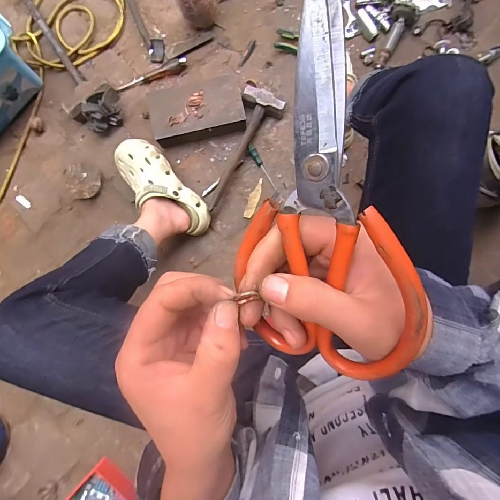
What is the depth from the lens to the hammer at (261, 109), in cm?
78.8
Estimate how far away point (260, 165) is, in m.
0.773
